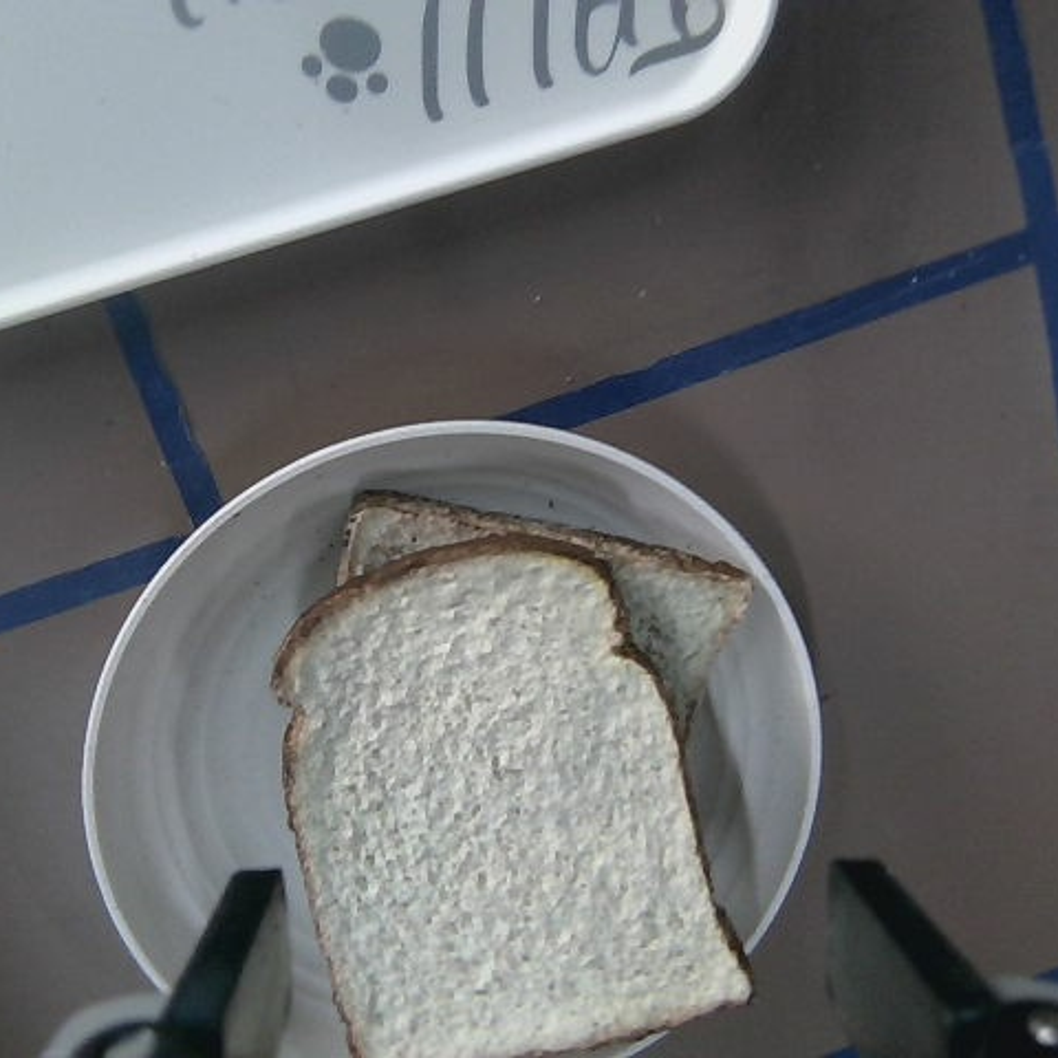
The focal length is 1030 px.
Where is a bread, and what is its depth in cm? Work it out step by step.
Position in the image: (499, 843)
Edge pixels: (302, 861), (680, 749)
Span in pixels = √((680 − 302)² + (861 − 749)²) = 394 px
Real span ≈ 9.9 cm
Distance = focal length × real span ÷ span in pixels = 1030 × 9.9 ÷ 394 = 25.9 cm
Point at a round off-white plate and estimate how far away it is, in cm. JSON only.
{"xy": [186, 805], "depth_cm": 28.7}
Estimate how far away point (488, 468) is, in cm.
26.6
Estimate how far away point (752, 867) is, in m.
0.30
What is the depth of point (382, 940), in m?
0.26
